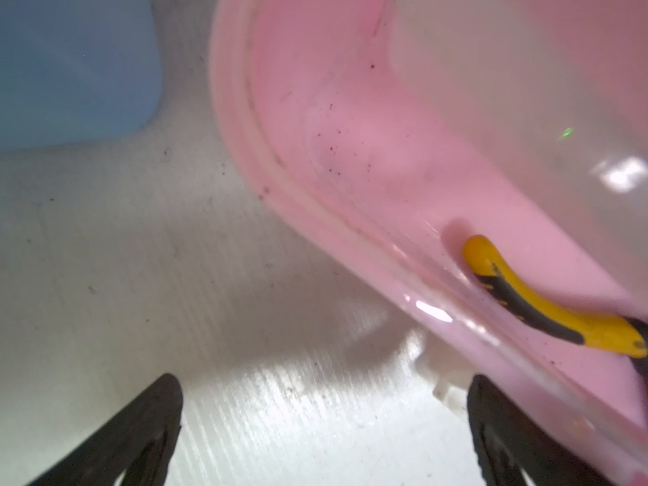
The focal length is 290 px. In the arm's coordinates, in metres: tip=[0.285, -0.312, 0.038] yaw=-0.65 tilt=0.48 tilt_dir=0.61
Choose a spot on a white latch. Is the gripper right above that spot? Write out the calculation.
White latch: at (444, 379)
Going straight down, the gripper lands at: (317, 356)
Gap right in the image ≈ 0.055 m
Gap up in the image ≈ -0.012 m
Image right, in the arm's axes = (cos(yaw), sin(yaw)) = (cos(-0.65), sin(-0.65)) = (0.796, -0.605)
Image up, in the arm's axes = (-sin(yaw), cos(yaw)) = (0.605, 0.796)
Move = gap right * image right + gap up * image up = 0.055 * (0.796, -0.605) + (-0.012) * (0.605, 0.796) = (0.037, -0.043) m
Goal = tip + move = (0.285, -0.312) + (0.037, -0.043) = (0.322, -0.355) m
Distance to move = sqrt(0.037^2 + (-0.043)^2) = 0.057 m
Lined up (within 0.02 m)? 0.057 >= 0.02, so no
